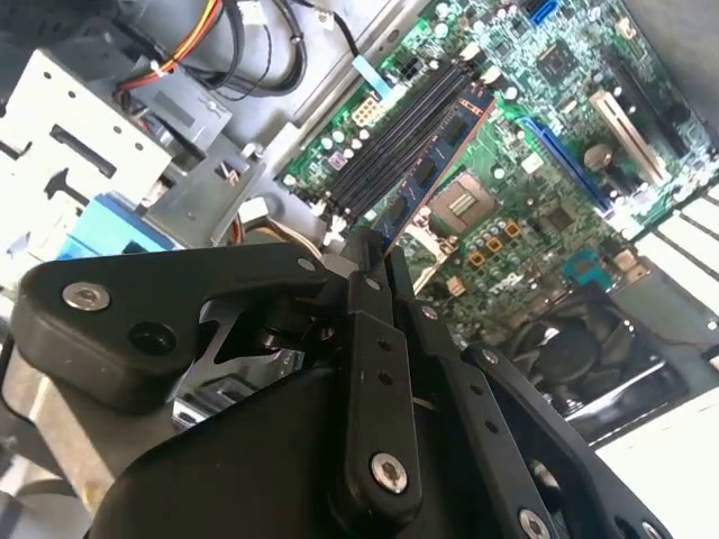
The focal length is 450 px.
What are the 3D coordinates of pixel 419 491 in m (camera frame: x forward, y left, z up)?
(0.062, -0.009, -0.031)

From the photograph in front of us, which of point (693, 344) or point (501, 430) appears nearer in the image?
point (501, 430)

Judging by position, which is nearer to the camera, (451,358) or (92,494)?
(92,494)

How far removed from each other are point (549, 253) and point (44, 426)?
0.371 metres

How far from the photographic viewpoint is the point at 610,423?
0.267 metres

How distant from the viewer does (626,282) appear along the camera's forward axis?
1.130 feet

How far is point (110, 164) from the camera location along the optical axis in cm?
19.1

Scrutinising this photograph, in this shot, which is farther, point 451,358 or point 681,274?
point 681,274

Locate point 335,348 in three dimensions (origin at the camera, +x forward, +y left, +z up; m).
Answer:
(0.097, 0.005, -0.017)

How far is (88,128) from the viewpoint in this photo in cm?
18.3

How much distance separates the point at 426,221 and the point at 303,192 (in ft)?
0.326

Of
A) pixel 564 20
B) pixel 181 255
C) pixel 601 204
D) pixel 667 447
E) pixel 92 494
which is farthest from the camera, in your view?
pixel 601 204

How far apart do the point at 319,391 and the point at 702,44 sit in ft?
1.001

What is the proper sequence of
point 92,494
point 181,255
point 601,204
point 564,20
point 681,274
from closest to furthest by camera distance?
point 92,494
point 181,255
point 564,20
point 681,274
point 601,204

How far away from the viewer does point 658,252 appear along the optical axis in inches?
13.39

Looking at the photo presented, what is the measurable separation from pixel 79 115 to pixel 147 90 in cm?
10.3

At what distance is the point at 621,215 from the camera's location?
1.161 ft

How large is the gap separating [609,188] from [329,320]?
1.011 ft

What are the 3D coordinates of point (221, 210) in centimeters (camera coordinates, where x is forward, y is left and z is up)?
(25.9, 8.0, 3.4)

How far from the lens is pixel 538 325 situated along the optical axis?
1.118 ft

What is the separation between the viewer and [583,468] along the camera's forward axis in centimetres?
8.5

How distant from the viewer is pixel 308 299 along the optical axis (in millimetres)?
105

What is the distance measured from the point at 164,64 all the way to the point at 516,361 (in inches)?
12.21
